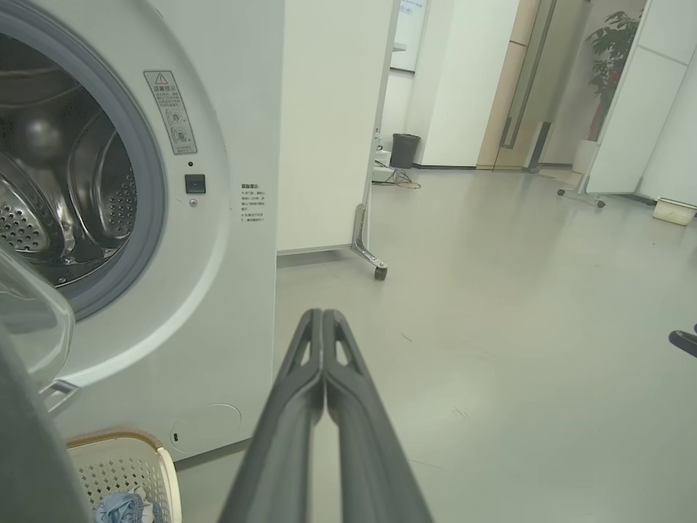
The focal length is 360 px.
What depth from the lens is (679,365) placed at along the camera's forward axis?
42.00 inches

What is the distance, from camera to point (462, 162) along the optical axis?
12.303 feet

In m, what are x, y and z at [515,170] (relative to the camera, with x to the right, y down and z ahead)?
(1.860, -1.013, 4.215)

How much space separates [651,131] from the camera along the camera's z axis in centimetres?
315.6

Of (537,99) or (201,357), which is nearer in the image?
(201,357)

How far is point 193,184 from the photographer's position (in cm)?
40.0

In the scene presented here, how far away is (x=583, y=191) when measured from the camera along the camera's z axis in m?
3.290

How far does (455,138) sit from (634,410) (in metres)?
3.113

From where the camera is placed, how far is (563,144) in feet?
14.469

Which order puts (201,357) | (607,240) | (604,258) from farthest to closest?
(607,240) → (604,258) → (201,357)

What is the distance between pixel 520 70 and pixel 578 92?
3.271ft

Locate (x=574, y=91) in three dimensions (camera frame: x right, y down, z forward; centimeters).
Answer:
(243.9, -183.3, 410.7)

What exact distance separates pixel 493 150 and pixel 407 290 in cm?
322.0

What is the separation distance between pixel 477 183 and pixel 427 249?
1.954 meters

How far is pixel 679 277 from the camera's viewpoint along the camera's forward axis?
1759 millimetres

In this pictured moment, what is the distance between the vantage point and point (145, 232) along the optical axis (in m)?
0.393

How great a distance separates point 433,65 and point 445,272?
2.521m

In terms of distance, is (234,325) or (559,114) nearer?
(234,325)

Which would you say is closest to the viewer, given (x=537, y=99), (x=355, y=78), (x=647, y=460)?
(x=647, y=460)

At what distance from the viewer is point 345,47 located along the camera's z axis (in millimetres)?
1040

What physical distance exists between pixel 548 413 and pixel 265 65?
2.837ft

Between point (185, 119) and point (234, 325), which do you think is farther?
point (234, 325)

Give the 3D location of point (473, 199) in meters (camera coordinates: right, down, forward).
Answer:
(0.878, -0.437, 2.657)
